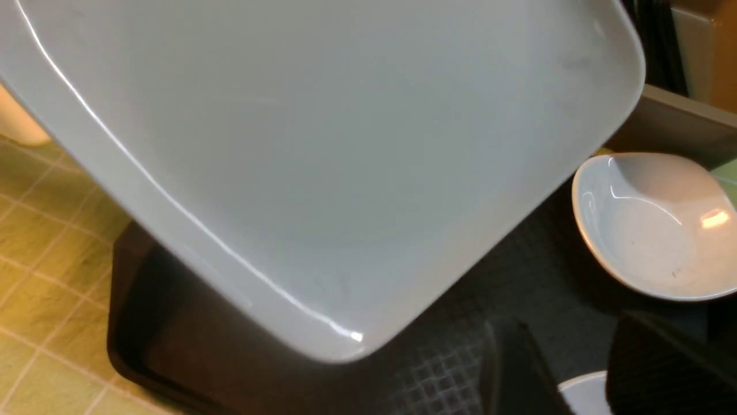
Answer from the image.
Operator: which is deeper the spot at 61,327 or the spot at 619,193
(A) the spot at 619,193
(B) the spot at 61,327
Robot: (A)
Operator: What's the straight distance from the spot at 61,327 over to the spot at 619,193?
(A) 22.5 centimeters
(B) 42.0 centimeters
(C) 6.5 centimeters
(D) 12.1 centimeters
Robot: (B)
Operator: Given 90 centimeters, is the spot at 720,280 nearer the camera than that?
(A) Yes
(B) No
Robot: (A)
Operator: Distance, the spot at 38,263 to the spot at 720,280?
(A) 18.7 centimeters
(B) 49.8 centimeters
(C) 30.5 centimeters
(D) 11.4 centimeters
Robot: (B)
Operator: Not the pixel distance, the real one: how far is the spot at 677,131 from the spot at 521,305?
(A) 46.3 centimeters
(B) 29.0 centimeters
(C) 18.2 centimeters
Robot: (C)
Operator: Work out how far the spot at 521,305 is from the camera's viewpoint.
(A) 61.5 centimeters
(B) 37.6 centimeters
Robot: (B)
